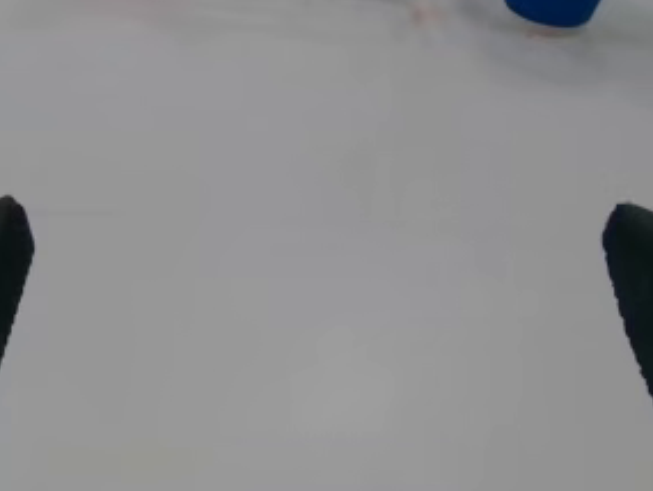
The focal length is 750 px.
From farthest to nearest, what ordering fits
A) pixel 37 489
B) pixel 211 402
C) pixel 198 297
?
pixel 198 297 > pixel 211 402 > pixel 37 489

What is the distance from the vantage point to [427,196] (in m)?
0.36

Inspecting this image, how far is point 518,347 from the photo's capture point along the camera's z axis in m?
0.30

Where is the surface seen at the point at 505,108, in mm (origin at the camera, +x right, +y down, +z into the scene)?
(100, -77, 432)

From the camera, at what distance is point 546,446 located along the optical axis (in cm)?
27.1

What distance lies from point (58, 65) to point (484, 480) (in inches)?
12.15

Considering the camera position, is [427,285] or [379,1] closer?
[427,285]

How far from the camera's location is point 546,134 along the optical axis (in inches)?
16.45

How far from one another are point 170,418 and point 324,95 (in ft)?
0.73

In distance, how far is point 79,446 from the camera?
0.24 meters

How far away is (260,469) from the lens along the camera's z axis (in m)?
0.25

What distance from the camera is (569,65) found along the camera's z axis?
47.7cm

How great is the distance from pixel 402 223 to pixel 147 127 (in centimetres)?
13.7

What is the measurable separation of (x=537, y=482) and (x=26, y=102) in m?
0.30

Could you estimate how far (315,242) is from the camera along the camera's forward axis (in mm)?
329

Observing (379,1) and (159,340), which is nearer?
(159,340)

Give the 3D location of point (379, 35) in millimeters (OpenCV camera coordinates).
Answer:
(32, -132, 475)

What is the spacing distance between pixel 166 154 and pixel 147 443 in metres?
0.16

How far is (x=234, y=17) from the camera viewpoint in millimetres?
469

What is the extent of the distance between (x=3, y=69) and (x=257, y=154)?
153 millimetres

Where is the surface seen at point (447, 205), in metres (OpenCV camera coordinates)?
(0.057, -0.019, 0.361)

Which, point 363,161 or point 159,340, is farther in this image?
point 363,161

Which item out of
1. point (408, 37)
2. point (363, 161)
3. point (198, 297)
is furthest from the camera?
point (408, 37)
